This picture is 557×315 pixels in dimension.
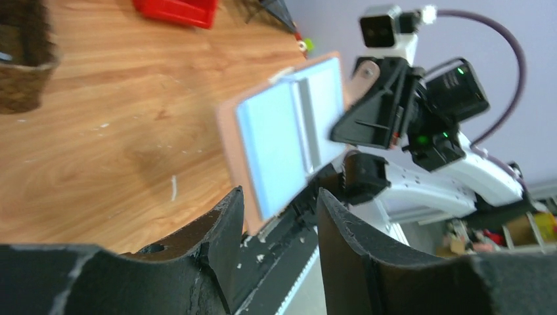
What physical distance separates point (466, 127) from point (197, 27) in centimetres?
65.2

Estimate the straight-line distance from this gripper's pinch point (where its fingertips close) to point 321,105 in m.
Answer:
0.13

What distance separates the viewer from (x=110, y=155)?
12.32 inches

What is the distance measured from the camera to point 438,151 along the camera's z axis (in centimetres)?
39.3

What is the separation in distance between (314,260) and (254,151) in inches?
15.37

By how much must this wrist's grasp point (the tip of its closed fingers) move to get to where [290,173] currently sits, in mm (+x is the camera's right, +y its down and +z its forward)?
(7, -6, 91)

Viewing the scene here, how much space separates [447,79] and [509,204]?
1.028 feet

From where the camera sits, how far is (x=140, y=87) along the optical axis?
1.205 feet

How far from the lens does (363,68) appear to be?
316 mm

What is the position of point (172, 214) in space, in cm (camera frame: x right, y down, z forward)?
(-13.7, 6.7, 34.8)

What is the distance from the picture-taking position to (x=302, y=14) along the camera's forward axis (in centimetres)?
78.9

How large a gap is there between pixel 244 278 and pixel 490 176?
42.4cm

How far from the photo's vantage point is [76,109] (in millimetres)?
301

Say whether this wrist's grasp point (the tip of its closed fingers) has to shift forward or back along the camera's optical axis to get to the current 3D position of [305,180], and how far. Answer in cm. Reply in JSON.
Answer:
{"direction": "forward", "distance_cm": 11.2}

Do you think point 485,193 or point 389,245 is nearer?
point 389,245

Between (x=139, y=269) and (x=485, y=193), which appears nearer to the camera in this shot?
(x=139, y=269)

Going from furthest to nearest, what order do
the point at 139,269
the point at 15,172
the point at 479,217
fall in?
the point at 479,217 → the point at 15,172 → the point at 139,269

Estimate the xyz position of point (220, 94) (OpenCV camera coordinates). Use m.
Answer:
(-0.107, -0.110, 0.478)

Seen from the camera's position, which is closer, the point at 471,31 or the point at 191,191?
the point at 191,191

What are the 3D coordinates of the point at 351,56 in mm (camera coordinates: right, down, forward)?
(185, -282, 771)

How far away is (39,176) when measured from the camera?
26.0 centimetres

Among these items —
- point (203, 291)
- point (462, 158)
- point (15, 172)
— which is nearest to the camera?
point (203, 291)

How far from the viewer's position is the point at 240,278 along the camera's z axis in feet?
1.30

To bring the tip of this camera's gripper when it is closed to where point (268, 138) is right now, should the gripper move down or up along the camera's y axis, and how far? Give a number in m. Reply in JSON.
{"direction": "up", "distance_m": 0.034}

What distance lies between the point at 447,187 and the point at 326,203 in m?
0.51

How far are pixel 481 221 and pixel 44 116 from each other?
26.95 inches

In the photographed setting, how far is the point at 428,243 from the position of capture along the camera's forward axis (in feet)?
12.42
